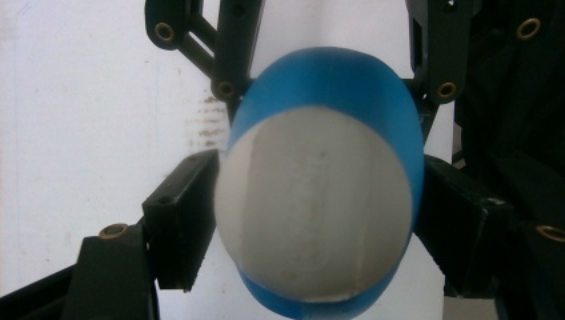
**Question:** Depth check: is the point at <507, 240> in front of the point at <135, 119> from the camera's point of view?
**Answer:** yes

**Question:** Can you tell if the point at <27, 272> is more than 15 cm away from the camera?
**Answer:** yes

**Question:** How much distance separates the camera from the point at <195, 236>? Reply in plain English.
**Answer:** I'd estimate 8.4 cm.

